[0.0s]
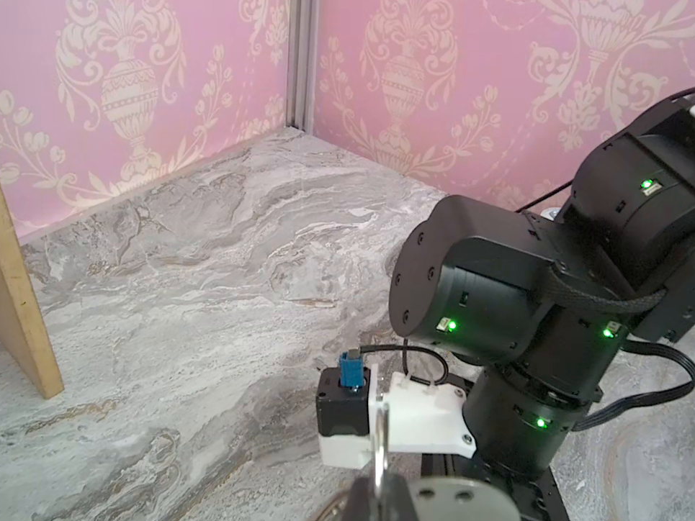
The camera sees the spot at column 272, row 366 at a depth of 47 centimetres.
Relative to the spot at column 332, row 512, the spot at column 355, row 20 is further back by 58 centimetres.
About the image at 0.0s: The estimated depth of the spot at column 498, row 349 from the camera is 23 centimetres.
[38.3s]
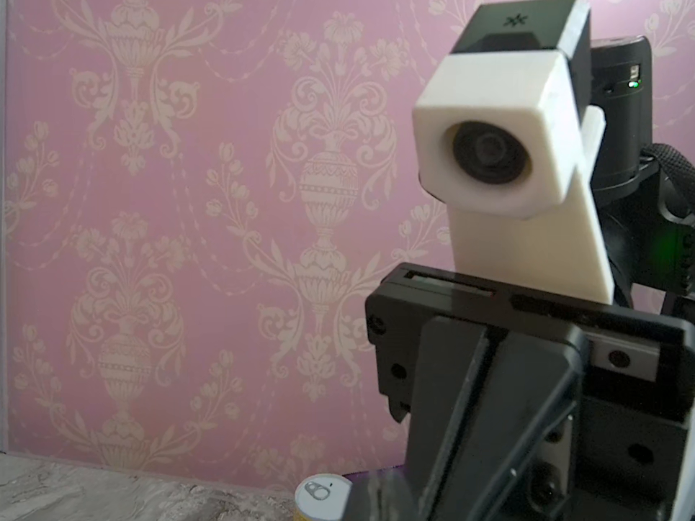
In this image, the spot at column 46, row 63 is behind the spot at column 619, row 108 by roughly 50 centimetres.
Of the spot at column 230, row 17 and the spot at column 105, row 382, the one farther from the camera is the spot at column 105, row 382.
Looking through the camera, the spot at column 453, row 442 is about 13 centimetres away.
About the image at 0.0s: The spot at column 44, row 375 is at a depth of 42 centimetres.
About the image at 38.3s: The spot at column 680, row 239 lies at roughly 23 centimetres from the camera.
